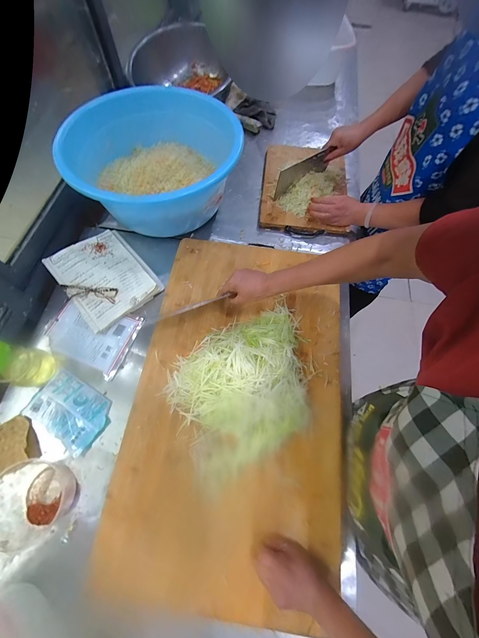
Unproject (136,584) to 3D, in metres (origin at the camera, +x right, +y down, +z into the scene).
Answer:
(-0.182, 0.471, 0.437)

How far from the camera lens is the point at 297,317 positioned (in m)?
0.620

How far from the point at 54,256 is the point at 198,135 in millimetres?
567

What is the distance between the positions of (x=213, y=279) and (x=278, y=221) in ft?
0.920

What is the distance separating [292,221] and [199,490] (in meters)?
0.735

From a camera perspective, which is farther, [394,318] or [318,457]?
[394,318]

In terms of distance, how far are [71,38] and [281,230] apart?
2.739 ft

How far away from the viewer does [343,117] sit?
3.377 feet

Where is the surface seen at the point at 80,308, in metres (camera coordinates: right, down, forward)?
(-0.405, -0.026, 0.628)

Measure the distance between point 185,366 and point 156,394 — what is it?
0.296 ft

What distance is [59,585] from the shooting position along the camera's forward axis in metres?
0.448

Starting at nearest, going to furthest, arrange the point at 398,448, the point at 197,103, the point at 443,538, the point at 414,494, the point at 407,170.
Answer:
the point at 443,538
the point at 414,494
the point at 398,448
the point at 407,170
the point at 197,103

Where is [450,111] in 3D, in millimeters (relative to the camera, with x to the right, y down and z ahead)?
(422, -416, 495)

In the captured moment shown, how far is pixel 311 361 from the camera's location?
0.583 meters

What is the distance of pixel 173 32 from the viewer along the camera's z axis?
2.726 feet

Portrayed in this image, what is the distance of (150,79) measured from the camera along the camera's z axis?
3.063 ft

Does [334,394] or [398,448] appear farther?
[334,394]

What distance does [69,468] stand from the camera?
53.1cm

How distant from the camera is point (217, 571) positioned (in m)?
0.454

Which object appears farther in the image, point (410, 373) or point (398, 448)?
point (410, 373)

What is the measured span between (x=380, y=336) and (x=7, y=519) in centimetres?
159.1

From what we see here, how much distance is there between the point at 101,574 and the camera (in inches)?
17.06

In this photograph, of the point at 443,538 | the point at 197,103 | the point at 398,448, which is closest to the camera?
the point at 443,538
